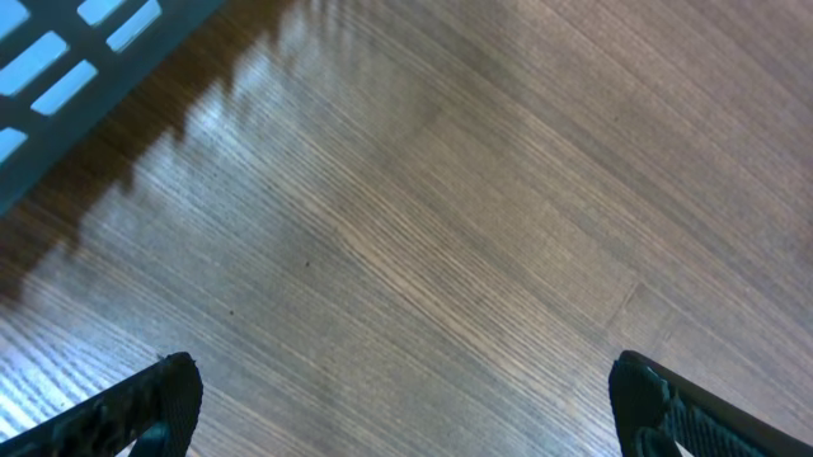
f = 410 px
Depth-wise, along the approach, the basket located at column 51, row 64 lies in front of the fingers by 3.3 in.
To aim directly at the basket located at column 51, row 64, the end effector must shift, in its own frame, up.
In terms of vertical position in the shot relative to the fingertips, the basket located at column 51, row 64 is further up.
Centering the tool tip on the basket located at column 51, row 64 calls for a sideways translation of 4.9 in to the left.
